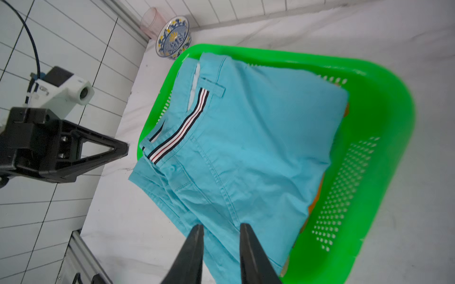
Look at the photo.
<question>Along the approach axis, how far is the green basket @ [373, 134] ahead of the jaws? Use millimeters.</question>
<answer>That'd be 101 millimeters.</answer>
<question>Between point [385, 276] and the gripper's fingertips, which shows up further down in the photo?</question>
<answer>Point [385, 276] is further down in the photo.</answer>
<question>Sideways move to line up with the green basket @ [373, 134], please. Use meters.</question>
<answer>0.166 meters right, approximately.</answer>
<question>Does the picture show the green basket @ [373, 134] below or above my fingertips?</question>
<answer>The green basket @ [373, 134] appears above the fingertips in the picture.</answer>
